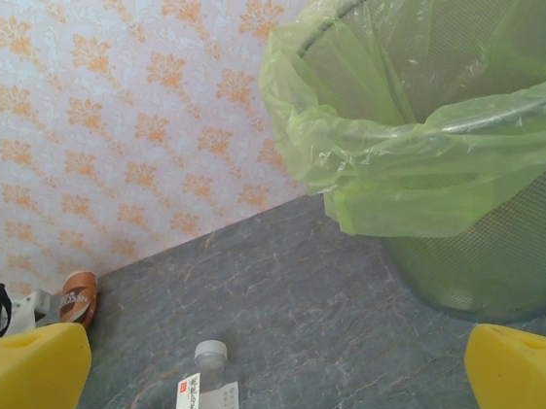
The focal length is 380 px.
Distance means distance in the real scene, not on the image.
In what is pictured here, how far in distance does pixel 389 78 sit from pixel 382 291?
25.0cm

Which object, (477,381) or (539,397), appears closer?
(539,397)

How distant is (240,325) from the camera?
0.528 metres

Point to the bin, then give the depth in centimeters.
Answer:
[419, 178], 22.7 centimeters

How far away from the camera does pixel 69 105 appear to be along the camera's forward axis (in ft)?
1.754

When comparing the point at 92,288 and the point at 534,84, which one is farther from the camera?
the point at 92,288

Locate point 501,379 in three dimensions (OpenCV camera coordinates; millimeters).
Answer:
(49, 37, 80)

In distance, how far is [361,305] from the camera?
46.4 centimetres

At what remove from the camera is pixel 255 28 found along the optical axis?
47.1cm

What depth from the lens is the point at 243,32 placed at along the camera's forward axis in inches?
18.63

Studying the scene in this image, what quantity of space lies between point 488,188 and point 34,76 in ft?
1.816

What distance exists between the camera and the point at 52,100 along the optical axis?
529 millimetres

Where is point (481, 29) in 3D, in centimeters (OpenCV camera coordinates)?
(21.1, -17.7, 37.7)

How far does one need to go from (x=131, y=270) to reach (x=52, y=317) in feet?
0.636

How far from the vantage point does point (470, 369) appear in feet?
0.304

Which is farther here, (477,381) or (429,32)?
(429,32)

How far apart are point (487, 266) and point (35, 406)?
32.9cm

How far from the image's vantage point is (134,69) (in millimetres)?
503
